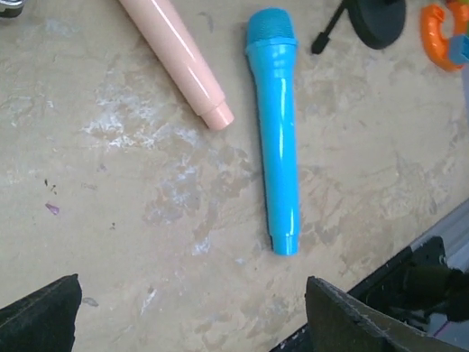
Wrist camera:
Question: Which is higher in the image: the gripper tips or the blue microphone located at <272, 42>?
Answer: the blue microphone located at <272, 42>

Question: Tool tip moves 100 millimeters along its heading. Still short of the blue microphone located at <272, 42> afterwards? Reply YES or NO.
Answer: YES

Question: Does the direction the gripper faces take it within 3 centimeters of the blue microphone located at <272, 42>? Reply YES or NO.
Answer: NO

